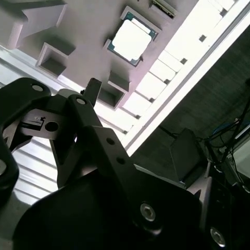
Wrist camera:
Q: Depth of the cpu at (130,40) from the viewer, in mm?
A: Relative to the camera, the cpu at (130,40) sits at a depth of 276 millimetres.
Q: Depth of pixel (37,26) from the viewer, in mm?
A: Relative to the camera, pixel (37,26) sits at a depth of 217 millimetres.
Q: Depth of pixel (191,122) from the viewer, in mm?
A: Relative to the camera, pixel (191,122) sits at a depth of 1335 millimetres.
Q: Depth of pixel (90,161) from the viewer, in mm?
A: Relative to the camera, pixel (90,161) sits at a depth of 93 millimetres.
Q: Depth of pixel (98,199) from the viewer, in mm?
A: Relative to the camera, pixel (98,199) sits at a depth of 71 millimetres.
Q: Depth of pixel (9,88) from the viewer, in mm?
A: Relative to the camera, pixel (9,88) sits at a depth of 91 millimetres.
